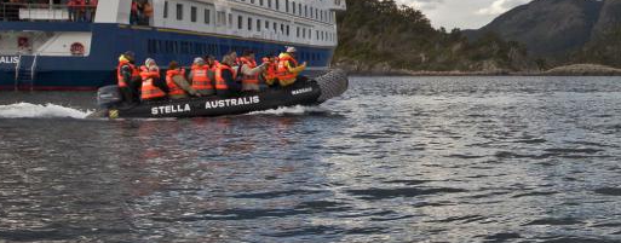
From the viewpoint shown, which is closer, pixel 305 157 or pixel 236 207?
pixel 236 207

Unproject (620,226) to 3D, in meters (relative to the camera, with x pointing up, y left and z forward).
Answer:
(-1.19, -3.48, 9.00)

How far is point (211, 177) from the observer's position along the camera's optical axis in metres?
13.6

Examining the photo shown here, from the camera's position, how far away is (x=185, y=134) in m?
21.7

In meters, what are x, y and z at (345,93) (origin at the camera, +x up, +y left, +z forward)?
(1.79, -2.30, 52.91)

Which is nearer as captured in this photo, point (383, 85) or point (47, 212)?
point (47, 212)

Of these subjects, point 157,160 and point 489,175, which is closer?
point 489,175

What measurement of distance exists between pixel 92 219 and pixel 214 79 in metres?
18.2

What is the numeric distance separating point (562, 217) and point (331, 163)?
6.24 m

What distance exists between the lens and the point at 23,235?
29.9 ft

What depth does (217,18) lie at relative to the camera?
179ft

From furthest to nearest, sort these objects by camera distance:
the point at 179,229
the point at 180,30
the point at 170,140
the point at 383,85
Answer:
the point at 383,85 > the point at 180,30 > the point at 170,140 > the point at 179,229

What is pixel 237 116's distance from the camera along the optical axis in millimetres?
27988

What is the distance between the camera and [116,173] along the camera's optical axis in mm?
14079

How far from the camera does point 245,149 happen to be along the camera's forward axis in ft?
59.0

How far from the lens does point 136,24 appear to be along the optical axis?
44.6 metres

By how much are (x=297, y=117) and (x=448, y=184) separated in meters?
15.6

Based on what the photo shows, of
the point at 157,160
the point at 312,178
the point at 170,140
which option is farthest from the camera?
the point at 170,140

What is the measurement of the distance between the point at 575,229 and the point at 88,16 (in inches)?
1431

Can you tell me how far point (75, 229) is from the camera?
944 centimetres

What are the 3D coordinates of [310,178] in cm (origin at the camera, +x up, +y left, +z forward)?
(-91, -2, 1342)

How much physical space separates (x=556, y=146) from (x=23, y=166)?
437 inches

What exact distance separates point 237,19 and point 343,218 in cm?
4918
